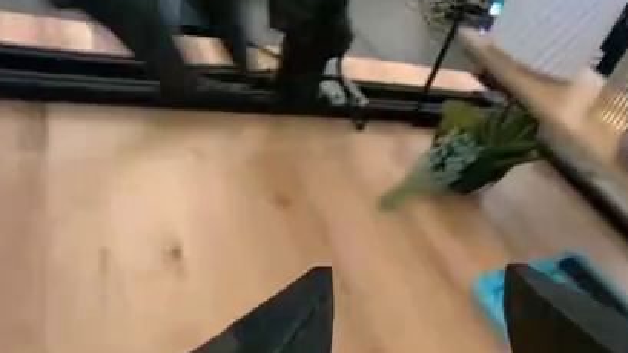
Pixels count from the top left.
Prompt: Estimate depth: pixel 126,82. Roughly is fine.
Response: 533mm

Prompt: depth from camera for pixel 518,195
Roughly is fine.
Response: 608mm

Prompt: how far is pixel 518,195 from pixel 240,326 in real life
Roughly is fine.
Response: 598mm

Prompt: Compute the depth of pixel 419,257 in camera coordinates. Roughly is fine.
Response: 467mm

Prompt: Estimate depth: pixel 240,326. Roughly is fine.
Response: 75mm

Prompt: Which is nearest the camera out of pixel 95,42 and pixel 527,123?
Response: pixel 527,123

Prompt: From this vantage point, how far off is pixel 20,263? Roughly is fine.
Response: 358mm

